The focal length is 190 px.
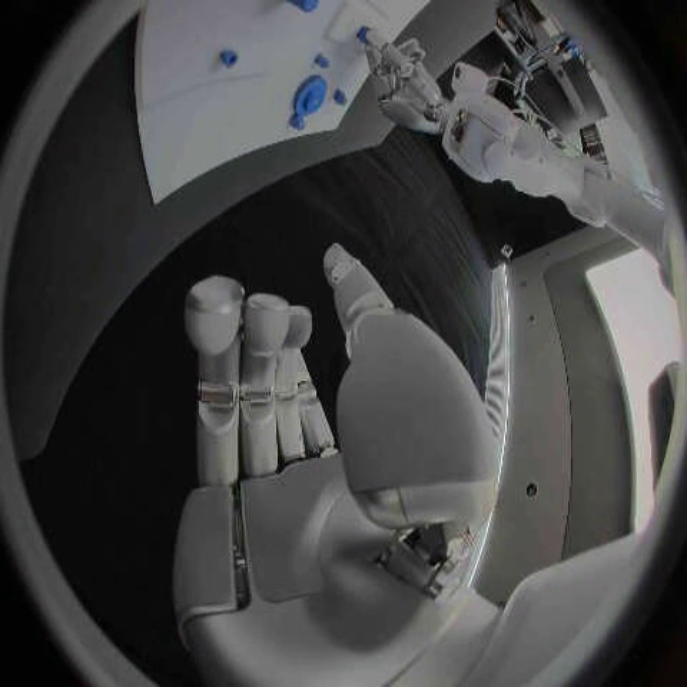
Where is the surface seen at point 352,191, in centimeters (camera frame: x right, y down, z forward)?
(7.1, -61.5, 86.1)

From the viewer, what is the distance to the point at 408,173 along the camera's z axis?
4.267 ft

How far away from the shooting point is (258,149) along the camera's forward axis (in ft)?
0.766

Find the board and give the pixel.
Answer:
(216, 86)

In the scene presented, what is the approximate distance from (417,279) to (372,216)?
359 millimetres

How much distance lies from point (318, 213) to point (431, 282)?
0.738 metres

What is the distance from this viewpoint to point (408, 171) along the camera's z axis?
132.3 centimetres

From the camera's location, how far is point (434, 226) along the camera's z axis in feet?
4.257

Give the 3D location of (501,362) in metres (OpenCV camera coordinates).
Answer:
(1.405, 0.138, 1.312)

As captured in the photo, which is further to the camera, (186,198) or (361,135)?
(361,135)

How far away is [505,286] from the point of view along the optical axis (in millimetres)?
1855

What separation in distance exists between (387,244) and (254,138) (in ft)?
2.664

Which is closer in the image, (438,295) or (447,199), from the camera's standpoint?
(438,295)

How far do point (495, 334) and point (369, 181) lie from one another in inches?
64.75

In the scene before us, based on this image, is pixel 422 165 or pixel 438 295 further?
pixel 422 165

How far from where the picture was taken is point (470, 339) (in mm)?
1217

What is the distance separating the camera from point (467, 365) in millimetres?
1112

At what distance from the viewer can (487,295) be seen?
1759 mm
